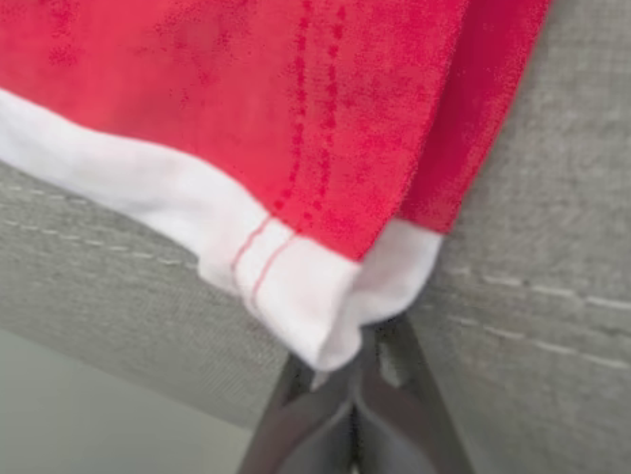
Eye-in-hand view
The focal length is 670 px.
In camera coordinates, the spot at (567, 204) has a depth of 7.7 cm.
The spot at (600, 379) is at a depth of 8.2 cm.
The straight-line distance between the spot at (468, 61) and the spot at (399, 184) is 1.6 cm.
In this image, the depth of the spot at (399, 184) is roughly 7.9 cm.
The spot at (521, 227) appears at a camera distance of 8.0 cm.
